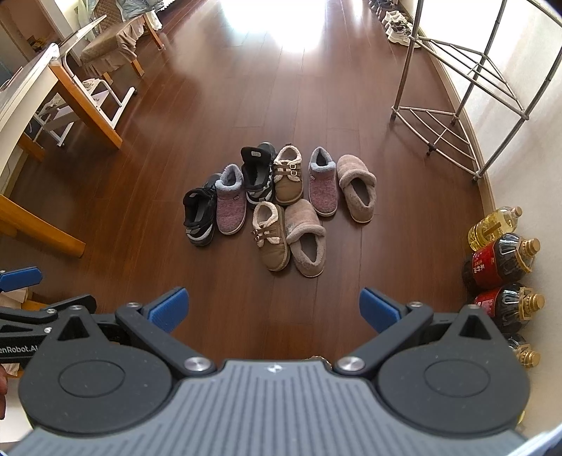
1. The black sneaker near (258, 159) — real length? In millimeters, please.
I make the black sneaker near (258, 159) about 203 mm.
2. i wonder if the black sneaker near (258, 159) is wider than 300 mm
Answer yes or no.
no
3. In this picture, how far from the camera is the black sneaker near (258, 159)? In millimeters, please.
917 mm or so.
